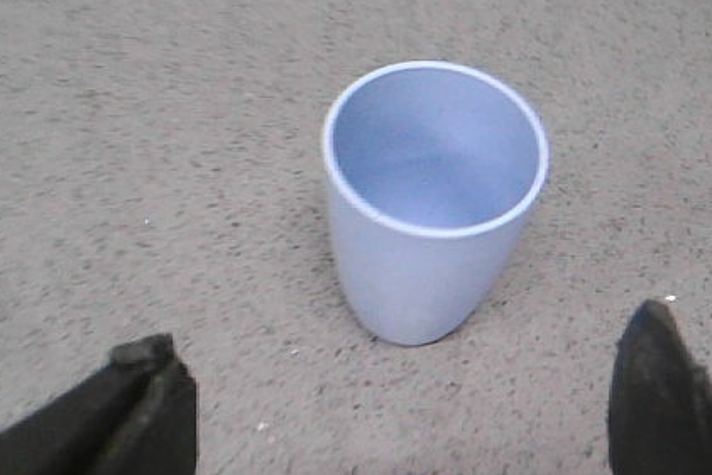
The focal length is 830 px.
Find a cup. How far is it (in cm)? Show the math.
Pixel: (433, 149)
Edge pixels: (426, 62), (452, 329)
Apparent size = sqrt((452 - 426)^2 + (329 - 62)^2) = 268 px
Physical size ≈ 10.9 cm
Depth = focal length * physical size / apparent size = 830 * 10.9 / 268 = 33.8 cm
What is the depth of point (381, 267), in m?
0.288
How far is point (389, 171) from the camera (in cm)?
34.5
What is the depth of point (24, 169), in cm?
39.0
